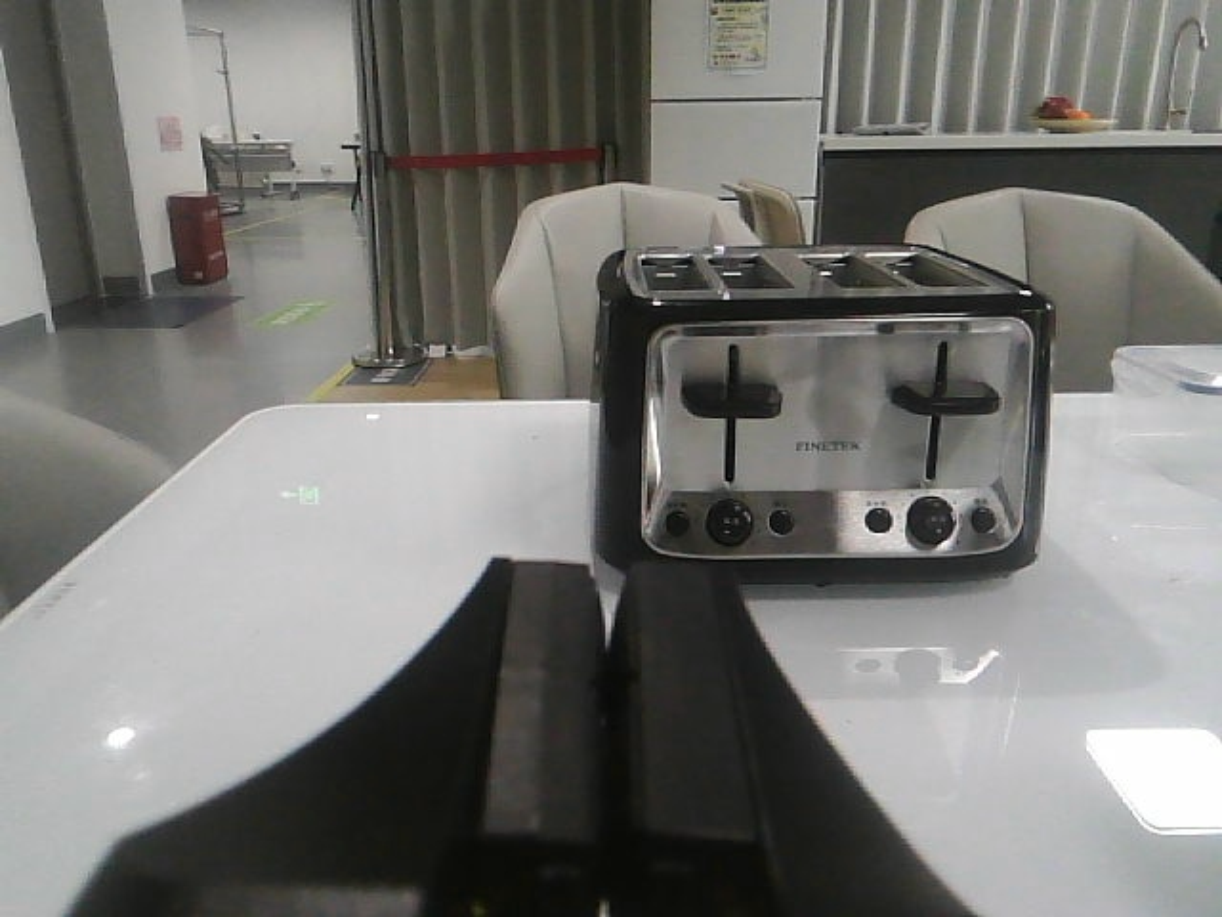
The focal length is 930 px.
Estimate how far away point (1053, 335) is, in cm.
52.2
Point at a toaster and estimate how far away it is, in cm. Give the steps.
Location: (825, 415)
Opposite edges: (598, 414), (1047, 414)
Span in pixels = 1047 - 598 = 449 px
Real span ~ 25.0 cm
Depth = focal length * real span / span in pixels = 930 * 25.0 / 449 = 51.8 cm
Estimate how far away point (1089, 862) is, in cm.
35.6
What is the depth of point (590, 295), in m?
1.559
